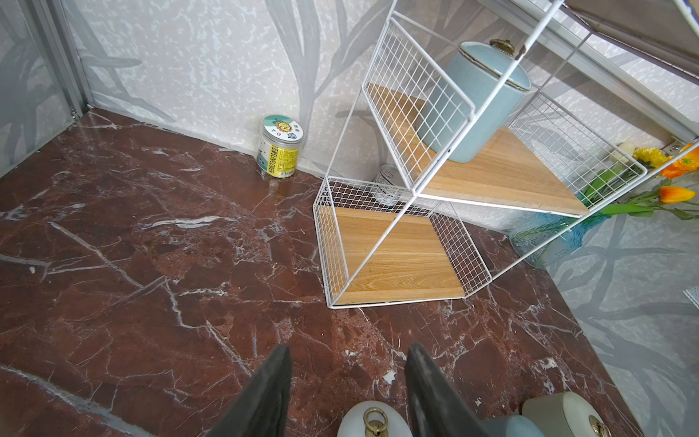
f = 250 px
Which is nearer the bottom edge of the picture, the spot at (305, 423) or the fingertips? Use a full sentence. The spot at (305, 423) is closer to the bottom edge than the fingertips.
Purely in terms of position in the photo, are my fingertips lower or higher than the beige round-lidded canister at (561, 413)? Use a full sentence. The fingertips are higher in the photo.
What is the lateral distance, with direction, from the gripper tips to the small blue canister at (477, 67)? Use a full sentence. Measured left/right from the fingertips, the small blue canister at (477, 67) sits 11.5 centimetres to the right.
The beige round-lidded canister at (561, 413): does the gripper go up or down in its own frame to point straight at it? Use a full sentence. For pointing at the beige round-lidded canister at (561, 413), the required vertical shift in the gripper's frame is down.
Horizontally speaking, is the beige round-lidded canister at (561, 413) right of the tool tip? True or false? true
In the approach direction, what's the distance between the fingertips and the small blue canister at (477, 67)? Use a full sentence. The approach-axis offset between the TCP and the small blue canister at (477, 67) is 18.8 centimetres.
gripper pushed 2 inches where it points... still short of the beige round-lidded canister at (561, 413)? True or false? true
